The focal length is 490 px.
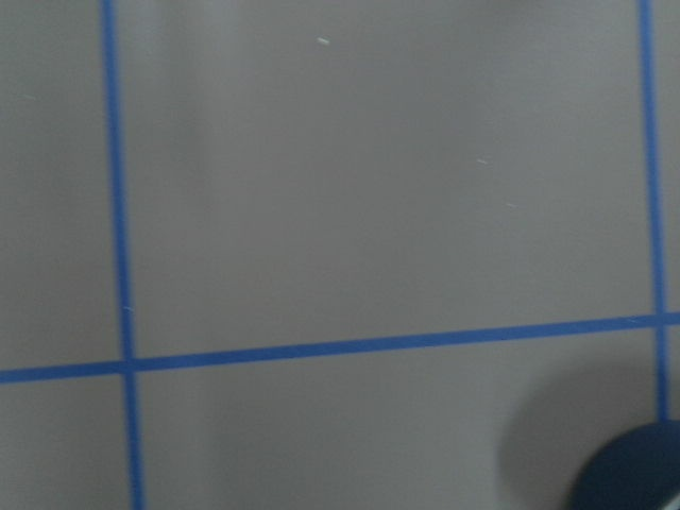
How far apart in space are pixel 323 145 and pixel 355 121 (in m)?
0.029

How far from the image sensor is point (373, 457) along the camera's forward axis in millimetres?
372

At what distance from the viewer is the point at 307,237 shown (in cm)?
36.4

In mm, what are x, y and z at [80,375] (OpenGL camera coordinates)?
(-191, -87, -361)

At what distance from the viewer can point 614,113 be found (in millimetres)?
369

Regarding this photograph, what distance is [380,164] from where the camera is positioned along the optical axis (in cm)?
36.4

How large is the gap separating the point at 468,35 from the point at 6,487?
47.7cm

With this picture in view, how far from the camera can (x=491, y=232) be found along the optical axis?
369mm

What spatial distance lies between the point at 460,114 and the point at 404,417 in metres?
0.230

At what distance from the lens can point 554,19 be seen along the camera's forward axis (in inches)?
14.34

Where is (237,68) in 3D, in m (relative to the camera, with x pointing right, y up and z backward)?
(-0.074, 0.137, -0.358)

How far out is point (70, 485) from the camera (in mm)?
364

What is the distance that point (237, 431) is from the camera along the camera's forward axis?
1.204 ft

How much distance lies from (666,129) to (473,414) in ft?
0.855

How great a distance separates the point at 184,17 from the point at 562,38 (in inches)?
10.94

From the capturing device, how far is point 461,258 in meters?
0.369

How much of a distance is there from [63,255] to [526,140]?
0.351m

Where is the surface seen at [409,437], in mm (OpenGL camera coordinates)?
(52, -136, -372)
